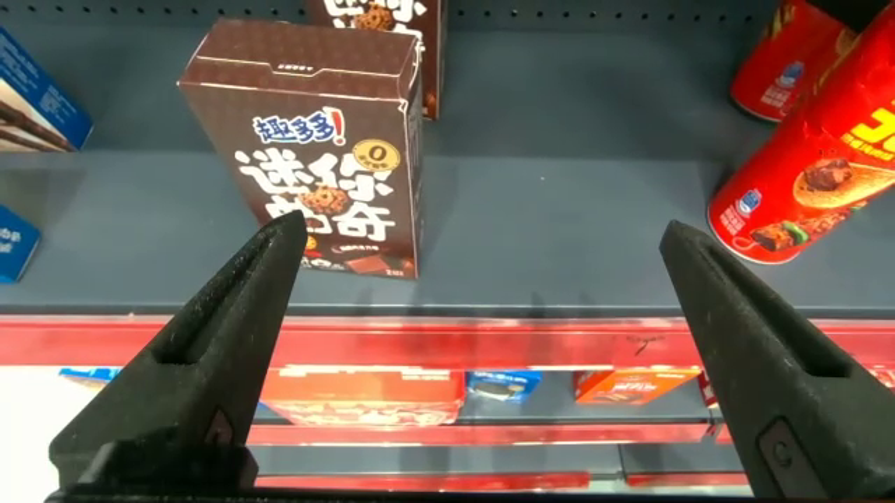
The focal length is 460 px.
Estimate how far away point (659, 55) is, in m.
0.43
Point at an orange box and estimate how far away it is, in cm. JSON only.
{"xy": [625, 386], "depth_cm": 59.6}
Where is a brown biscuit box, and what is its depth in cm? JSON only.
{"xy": [302, 91], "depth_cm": 17.7}
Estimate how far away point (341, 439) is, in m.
0.68
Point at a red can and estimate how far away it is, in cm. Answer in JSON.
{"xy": [821, 168], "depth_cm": 24.9}
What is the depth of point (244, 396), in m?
0.09
